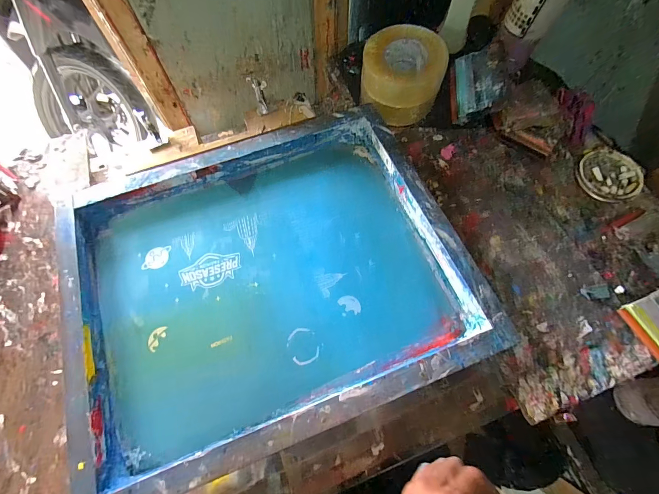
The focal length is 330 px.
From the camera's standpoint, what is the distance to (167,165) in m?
0.55

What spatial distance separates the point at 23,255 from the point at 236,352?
0.39 m

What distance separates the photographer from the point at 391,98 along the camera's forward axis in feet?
1.86

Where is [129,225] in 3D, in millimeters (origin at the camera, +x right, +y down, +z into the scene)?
(-333, -36, 542)

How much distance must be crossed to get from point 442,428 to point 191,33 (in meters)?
0.73

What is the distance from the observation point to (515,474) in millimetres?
802

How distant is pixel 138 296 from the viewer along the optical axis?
489mm

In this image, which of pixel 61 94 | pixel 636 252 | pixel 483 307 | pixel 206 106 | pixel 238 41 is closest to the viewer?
pixel 483 307

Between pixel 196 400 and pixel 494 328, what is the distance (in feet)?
1.33

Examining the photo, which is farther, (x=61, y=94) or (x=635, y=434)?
(x=61, y=94)

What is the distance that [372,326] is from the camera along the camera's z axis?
466 mm

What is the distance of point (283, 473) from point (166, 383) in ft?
0.64

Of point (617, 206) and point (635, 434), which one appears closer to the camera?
point (617, 206)

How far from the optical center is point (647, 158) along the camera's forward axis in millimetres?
802

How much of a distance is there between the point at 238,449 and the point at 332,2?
732 millimetres

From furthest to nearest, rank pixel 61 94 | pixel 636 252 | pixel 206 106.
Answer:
1. pixel 61 94
2. pixel 206 106
3. pixel 636 252

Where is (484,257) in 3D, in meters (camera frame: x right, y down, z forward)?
(0.243, 0.017, 0.511)

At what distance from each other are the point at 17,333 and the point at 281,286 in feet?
1.26

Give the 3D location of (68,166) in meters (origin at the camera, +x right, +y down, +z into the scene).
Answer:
(-0.473, -0.145, 0.590)

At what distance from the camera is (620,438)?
0.65 metres

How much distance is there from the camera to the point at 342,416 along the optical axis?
385 mm

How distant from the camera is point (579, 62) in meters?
0.88

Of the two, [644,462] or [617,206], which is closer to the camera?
[617,206]
